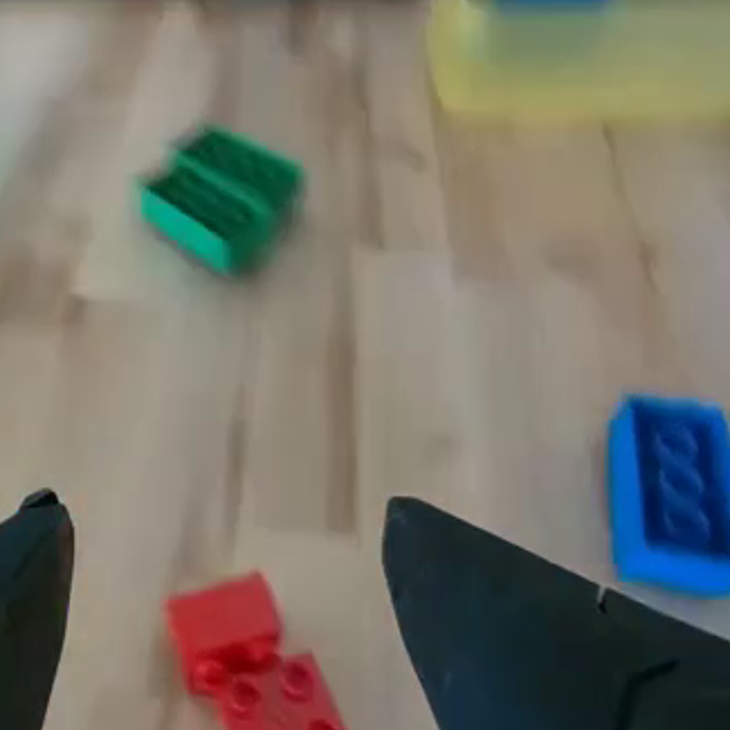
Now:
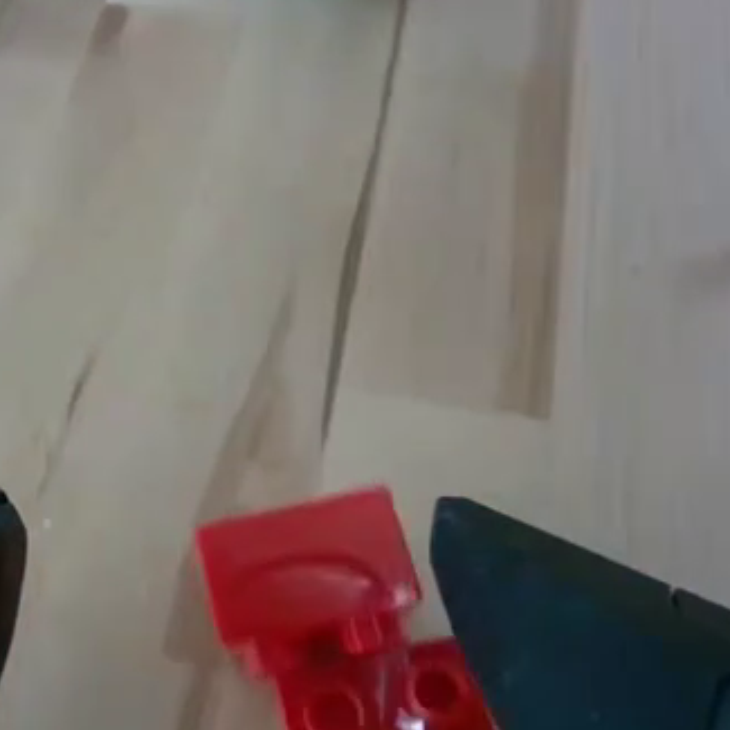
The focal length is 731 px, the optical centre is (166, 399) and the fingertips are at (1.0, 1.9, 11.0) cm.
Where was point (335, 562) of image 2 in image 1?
[241, 616]
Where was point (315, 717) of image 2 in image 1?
[237, 699]
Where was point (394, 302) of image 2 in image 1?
[264, 474]
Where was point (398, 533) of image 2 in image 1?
[271, 597]
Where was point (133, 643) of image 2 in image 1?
[126, 690]
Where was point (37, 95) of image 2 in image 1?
[32, 354]
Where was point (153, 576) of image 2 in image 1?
[135, 647]
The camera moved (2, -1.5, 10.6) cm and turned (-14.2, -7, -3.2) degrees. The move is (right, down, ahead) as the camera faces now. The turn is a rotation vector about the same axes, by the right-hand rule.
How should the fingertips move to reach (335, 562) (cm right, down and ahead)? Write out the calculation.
In image 1: (241, 616)
Lens distortion: small
Without the rotation = (241, 616) rotated by (14.2, 7, 3.2) degrees = (321, 437)
Disparity in y = 437 - 562 = -125 px
Pixels from centre = 437 - 399 = 38 px
Depth = (focal length * move down - pixels from centre * move ahead) / disparity = (731 * (-1.5) - 38 * 10.6) / (-125) = (-1096.5 - 402.8) / (-125) = -1499.3 / (-125) = 12.0 cm
Right of the camera = (x - centre x) * depth / focal length = (335 - 166) * 12.0 / 731 = 2.8 cm
Down from the camera = (y - centre y) * depth / focal length = (562 - 399) * 12.0 / 731 = 2.7 cm
From the fingertips = (right, down, depth) - fingertips = (2.8, 2.7, 12.0) - (1.0, 1.9, 11.0) = (1.8, 0.8, 1.0) cm
Between the fingers? maybe
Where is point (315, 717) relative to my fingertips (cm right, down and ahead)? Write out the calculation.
In image 1: (237, 699)
Lens distortion: small
Without the rotation = (237, 699) rotated by (14.2, 7, 3.2) degrees = (310, 512)
Disparity in y = 512 - 717 = -205 px
Pixels from centre = 512 - 399 = 113 px
Depth = (focal length * move down - pixels from centre * move ahead) / disparity = (731 * (-1.5) - 113 * 10.6) / (-205) = (-1096.5 - 1197.8) / (-205) = -2294.3 / (-205) = 11.2 cm
Right of the camera = (x - centre x) * depth / focal length = (315 - 166) * 11.2 / 731 = 2.3 cm
Down from the camera = (y - centre y) * depth / focal length = (717 - 399) * 11.2 / 731 = 4.9 cm
From the fingertips = (right, down, depth) - fingertips = (2.3, 4.9, 11.2) - (1.0, 1.9, 11.0) = (1.3, 3.0, 0.2) cm
Between the fingers? no
